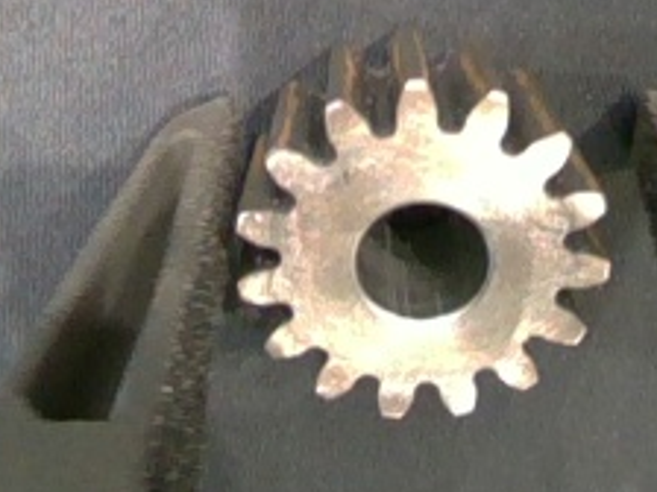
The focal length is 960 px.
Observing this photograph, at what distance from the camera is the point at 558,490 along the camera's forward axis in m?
0.153

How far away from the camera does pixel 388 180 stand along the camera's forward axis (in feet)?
0.326

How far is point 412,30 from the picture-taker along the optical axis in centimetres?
11.7

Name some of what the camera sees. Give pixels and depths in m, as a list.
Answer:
- smaller gear [417,265]: 0.115 m

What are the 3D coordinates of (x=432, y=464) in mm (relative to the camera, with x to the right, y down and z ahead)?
(16, 34, 151)

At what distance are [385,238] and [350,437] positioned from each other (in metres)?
0.043

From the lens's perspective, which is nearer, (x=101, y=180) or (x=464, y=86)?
(x=464, y=86)

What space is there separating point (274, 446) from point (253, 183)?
0.056 meters

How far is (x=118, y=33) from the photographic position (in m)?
0.120

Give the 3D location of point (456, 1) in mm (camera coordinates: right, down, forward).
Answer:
(16, -31, 117)

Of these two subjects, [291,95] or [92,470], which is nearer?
[92,470]

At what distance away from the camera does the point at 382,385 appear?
0.365 feet

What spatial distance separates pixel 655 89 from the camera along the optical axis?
121 millimetres

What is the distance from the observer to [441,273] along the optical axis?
113 mm

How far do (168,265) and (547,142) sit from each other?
4.0cm

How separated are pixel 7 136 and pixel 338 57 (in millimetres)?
46

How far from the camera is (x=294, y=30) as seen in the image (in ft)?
0.390

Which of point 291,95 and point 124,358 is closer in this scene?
point 124,358
